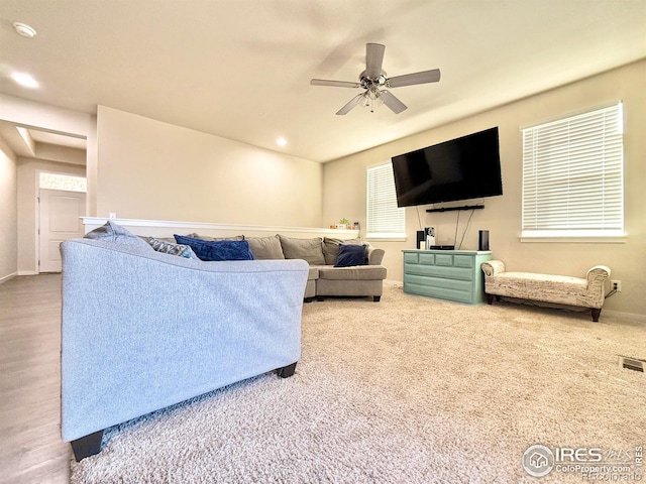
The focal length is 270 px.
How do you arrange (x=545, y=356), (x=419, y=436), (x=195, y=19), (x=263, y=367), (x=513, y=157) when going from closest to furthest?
1. (x=419, y=436)
2. (x=263, y=367)
3. (x=545, y=356)
4. (x=195, y=19)
5. (x=513, y=157)

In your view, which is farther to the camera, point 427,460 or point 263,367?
point 263,367

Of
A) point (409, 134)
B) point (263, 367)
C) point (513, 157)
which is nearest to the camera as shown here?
point (263, 367)

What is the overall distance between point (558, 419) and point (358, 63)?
3134 mm

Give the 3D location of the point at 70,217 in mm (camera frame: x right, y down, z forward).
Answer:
(-6070, -594, 6551)

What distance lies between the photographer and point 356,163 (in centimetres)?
569

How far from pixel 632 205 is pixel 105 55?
18.2 ft

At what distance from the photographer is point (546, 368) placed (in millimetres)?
1724

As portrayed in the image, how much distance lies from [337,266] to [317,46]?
2.62 m

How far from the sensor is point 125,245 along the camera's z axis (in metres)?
1.04

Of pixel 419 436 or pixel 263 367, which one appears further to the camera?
pixel 263 367

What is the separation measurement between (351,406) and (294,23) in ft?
9.22

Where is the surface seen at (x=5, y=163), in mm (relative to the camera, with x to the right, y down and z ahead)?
(-5830, -1437, 5012)

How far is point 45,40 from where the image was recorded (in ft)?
8.20

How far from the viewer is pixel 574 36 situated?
7.88 feet

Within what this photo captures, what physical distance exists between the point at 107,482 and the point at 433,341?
2.04 meters

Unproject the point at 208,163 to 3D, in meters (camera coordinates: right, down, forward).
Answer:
(-1.97, -1.34, 4.68)

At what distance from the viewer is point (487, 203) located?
3854mm

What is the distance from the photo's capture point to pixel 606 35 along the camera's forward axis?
7.86 feet

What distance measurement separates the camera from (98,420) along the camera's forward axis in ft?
3.20

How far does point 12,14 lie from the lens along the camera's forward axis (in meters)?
2.21

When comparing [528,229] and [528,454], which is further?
[528,229]

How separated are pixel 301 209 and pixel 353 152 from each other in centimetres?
162
